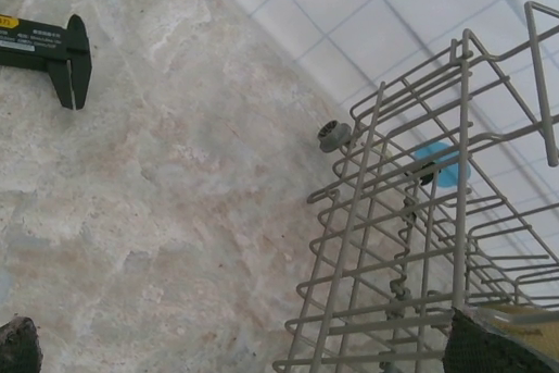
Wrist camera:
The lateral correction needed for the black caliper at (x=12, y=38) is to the left.
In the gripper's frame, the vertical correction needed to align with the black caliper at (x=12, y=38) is 3.7 cm up.
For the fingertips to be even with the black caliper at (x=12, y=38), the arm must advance 20.5 cm.
